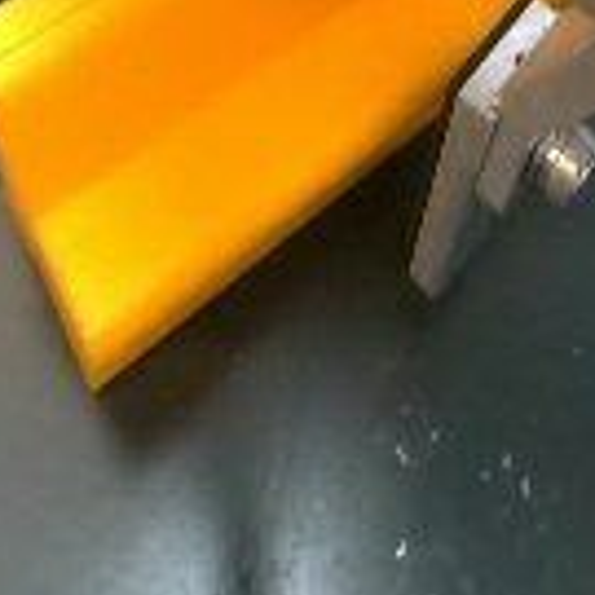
Need to know the nearer one: the spot at x=575, y=345 or the spot at x=191, y=553.
It looks like the spot at x=191, y=553 is nearer.
In this picture, how far from the camera is the spot at x=544, y=394? No need to be exact.
Estimated at 14 cm.
How far away from the viewer does the spot at x=33, y=266 sit? No need to be exact.
Looks like 13 cm.
If you measured straight from the spot at x=544, y=394 to the spot at x=575, y=345 with a ruler, what would you get? No need to be exact.
It comes to 1 cm.
